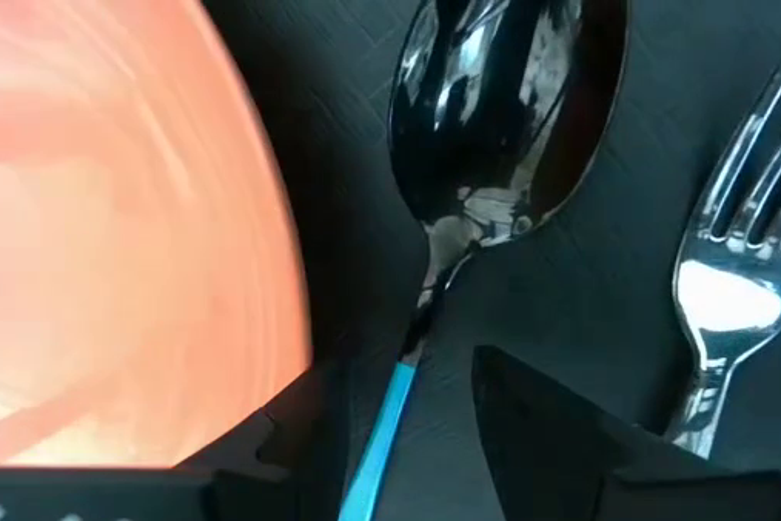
### How far apart are the jaw tips and the dark bowl at x=507, y=107? Round it.
6 centimetres

